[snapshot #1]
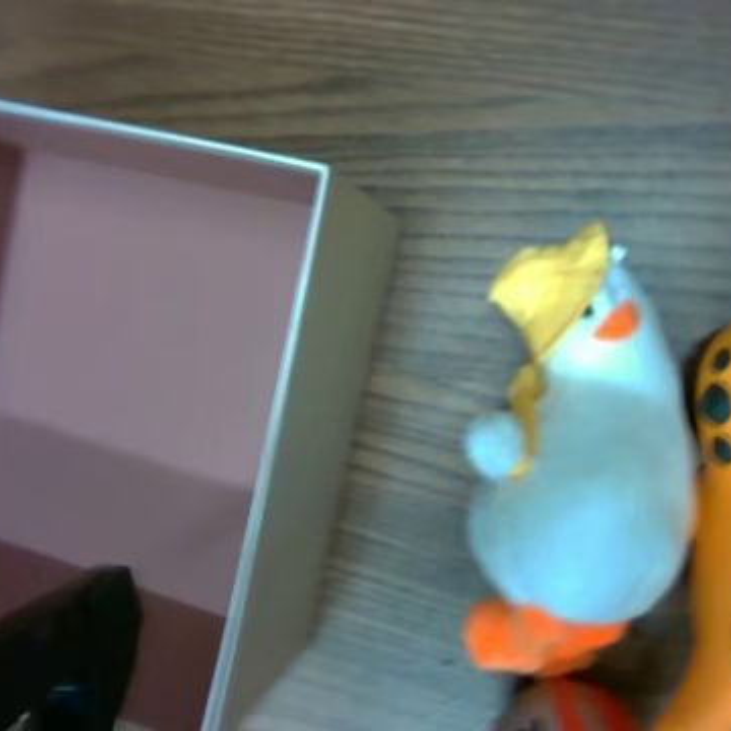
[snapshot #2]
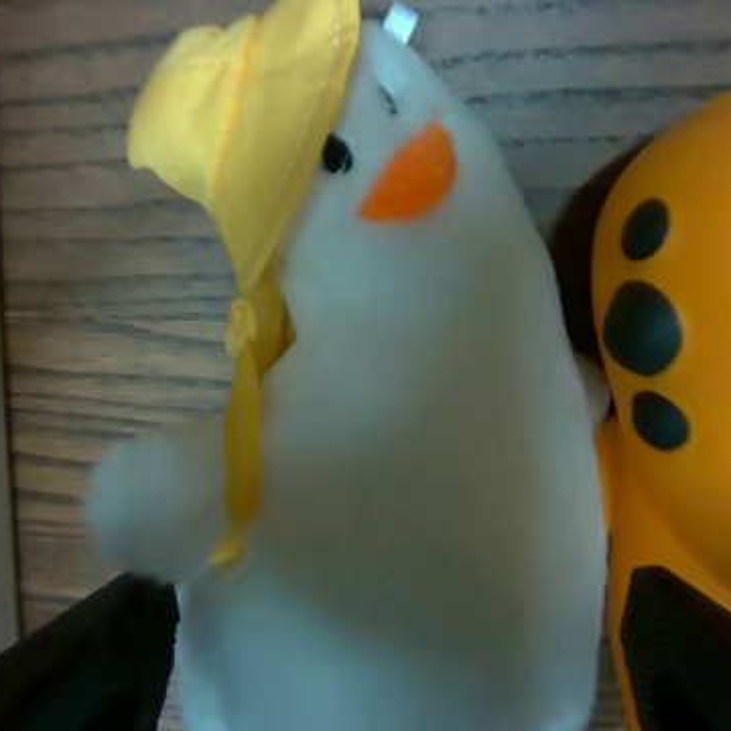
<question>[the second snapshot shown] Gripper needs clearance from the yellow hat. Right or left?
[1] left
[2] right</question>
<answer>2</answer>
